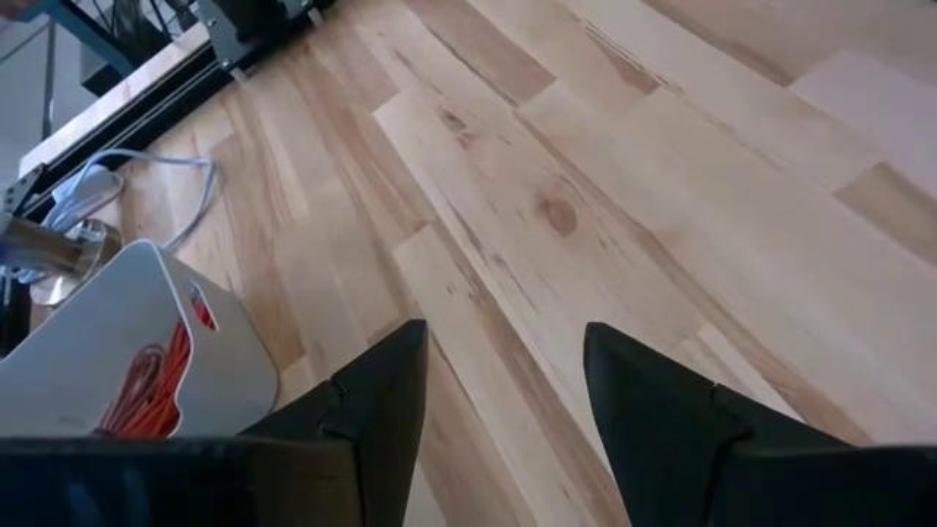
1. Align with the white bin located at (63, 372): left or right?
To line up with the white bin located at (63, 372), the gripper must shift left.
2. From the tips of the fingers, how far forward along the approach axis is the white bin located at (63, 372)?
Along where the gripper points, the separation between its tips and the white bin located at (63, 372) is 7.8 in.
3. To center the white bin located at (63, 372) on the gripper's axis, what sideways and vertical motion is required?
The in-plane displacement from the gripper axis to the white bin located at (63, 372) amounts to 12.1 in left and 5.2 in down.
